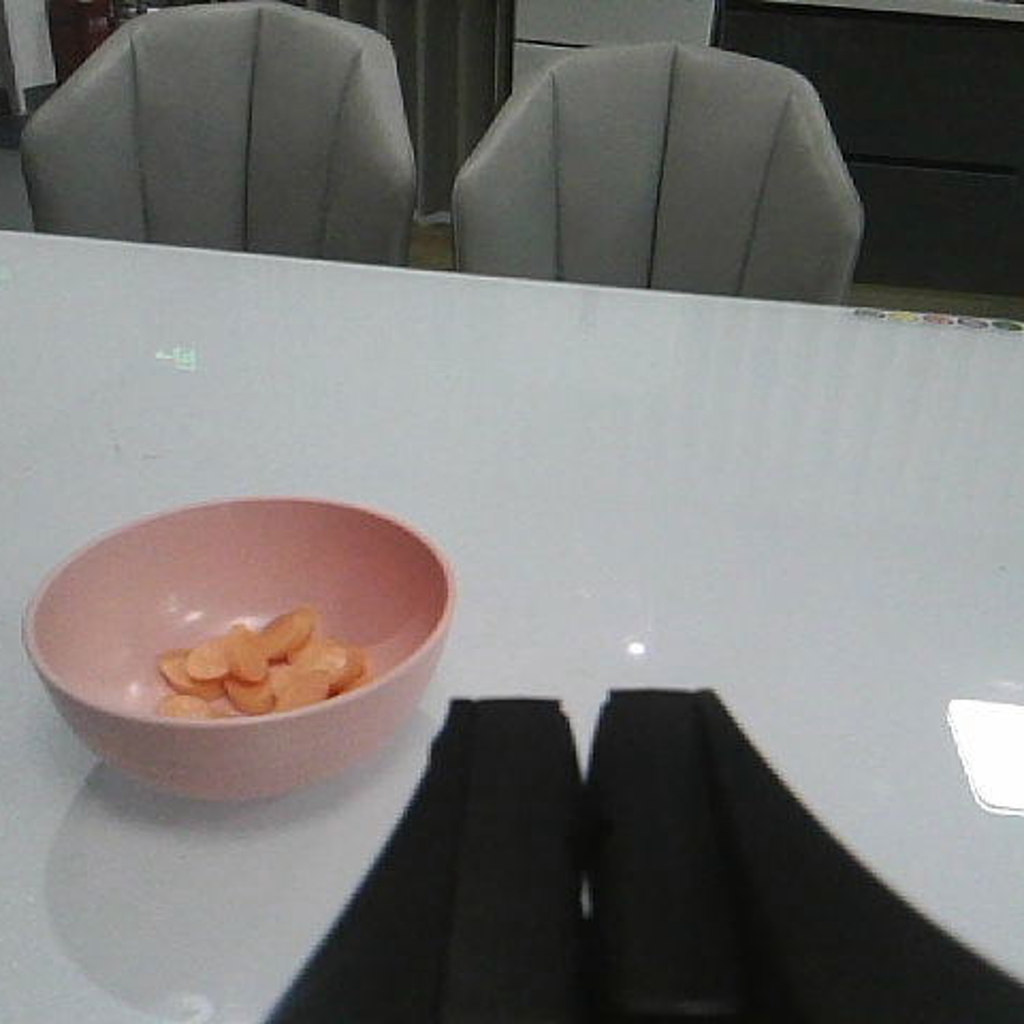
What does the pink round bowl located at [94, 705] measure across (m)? I'd put it at 0.130 m.
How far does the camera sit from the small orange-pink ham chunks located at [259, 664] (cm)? I'd estimate 39.3 cm.
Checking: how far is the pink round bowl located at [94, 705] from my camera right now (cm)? About 29.8 cm from the camera.
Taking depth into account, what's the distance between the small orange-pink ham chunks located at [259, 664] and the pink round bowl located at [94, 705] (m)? Best guess: 0.096 m.
